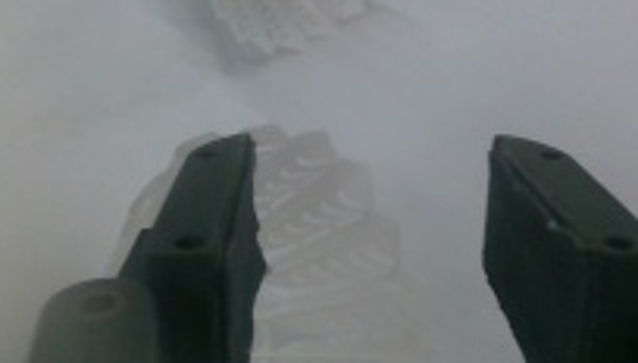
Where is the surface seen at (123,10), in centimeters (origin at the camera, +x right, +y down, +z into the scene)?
(-6.8, -5.9, 23.1)

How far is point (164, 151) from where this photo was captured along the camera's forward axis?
195 millimetres

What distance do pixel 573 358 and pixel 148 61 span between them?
6.80 inches

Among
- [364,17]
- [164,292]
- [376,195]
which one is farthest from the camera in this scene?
[364,17]

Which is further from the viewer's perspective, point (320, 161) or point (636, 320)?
point (320, 161)

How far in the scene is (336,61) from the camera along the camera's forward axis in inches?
8.49

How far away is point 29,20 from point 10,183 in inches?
2.73

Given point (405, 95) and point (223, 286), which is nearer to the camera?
point (223, 286)

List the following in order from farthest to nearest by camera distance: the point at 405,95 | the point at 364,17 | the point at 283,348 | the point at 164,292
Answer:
1. the point at 364,17
2. the point at 405,95
3. the point at 283,348
4. the point at 164,292

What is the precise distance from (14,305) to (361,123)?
10.5 centimetres

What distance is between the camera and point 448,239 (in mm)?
178

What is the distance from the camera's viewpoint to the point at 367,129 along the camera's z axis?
7.83 inches

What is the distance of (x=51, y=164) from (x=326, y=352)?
0.097m

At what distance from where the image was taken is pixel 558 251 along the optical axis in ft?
0.263

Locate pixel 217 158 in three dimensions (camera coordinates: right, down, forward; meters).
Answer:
(-0.015, -0.003, 0.097)

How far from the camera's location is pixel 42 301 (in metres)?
0.168

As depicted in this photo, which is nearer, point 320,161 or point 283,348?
point 283,348

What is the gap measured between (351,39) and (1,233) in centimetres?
12.0

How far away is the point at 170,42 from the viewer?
0.222m

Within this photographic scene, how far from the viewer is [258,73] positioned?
213mm

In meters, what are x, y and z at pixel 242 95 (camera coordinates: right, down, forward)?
(-0.024, -0.027, 0.208)

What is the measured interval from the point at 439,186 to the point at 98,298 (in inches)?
5.09

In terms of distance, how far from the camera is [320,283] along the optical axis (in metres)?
0.170
